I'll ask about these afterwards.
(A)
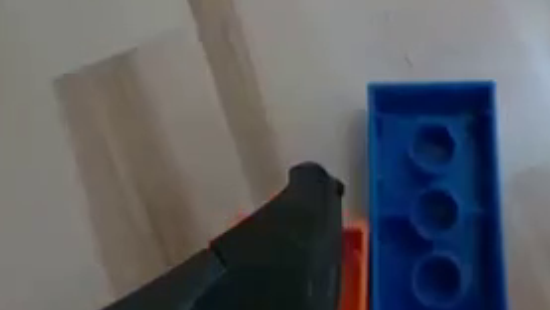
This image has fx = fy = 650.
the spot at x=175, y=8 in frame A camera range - 19.8 centimeters.
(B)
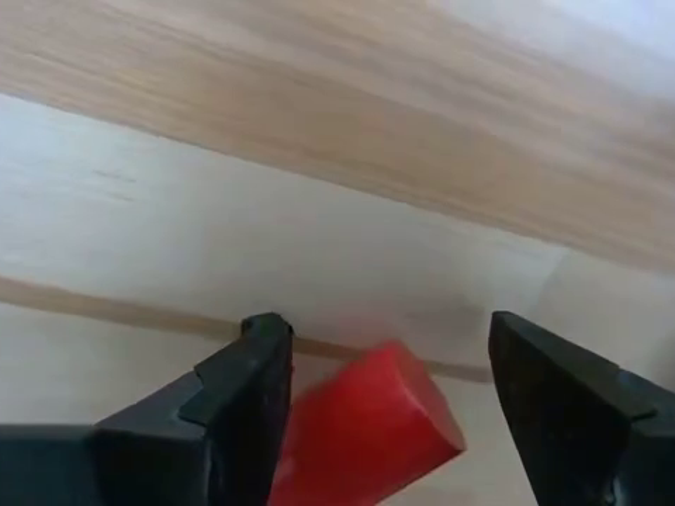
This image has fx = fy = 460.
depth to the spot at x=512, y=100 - 8.8 centimeters.
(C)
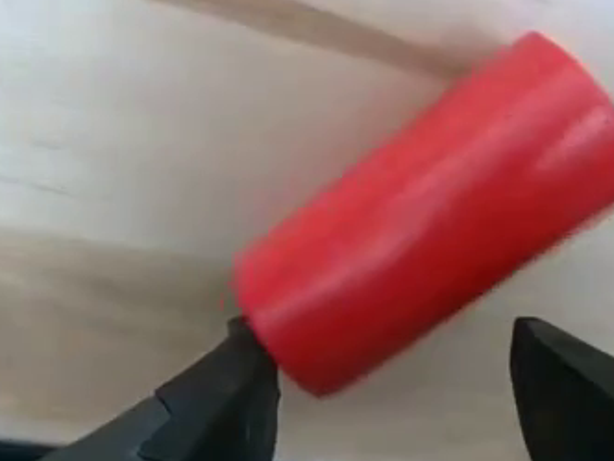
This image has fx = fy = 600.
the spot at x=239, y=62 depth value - 9.8 centimeters.
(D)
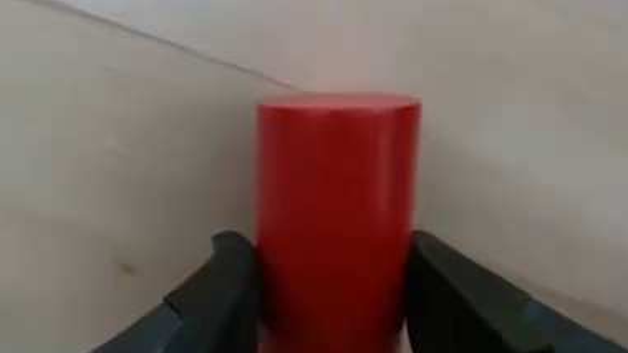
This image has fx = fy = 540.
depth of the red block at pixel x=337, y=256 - 9.0 centimeters.
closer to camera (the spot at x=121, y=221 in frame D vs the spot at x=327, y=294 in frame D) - The spot at x=327, y=294 in frame D.
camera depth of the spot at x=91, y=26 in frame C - 9.3 centimeters.
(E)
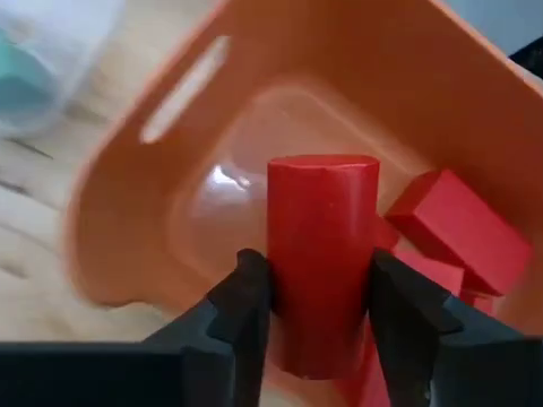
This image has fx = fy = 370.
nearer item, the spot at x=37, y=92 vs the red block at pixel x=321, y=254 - The red block at pixel x=321, y=254.
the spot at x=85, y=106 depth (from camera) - 19.4 centimeters.
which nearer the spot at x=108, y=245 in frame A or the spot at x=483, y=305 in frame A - The spot at x=483, y=305 in frame A.
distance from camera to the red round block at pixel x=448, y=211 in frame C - 8.9 centimeters.
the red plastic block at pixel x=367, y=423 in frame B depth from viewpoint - 9.5 centimeters.
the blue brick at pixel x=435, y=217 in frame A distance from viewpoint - 15.7 centimeters.
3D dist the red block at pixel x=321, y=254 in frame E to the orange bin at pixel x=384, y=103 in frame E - 12.8 centimeters.
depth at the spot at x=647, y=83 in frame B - 8.9 centimeters.
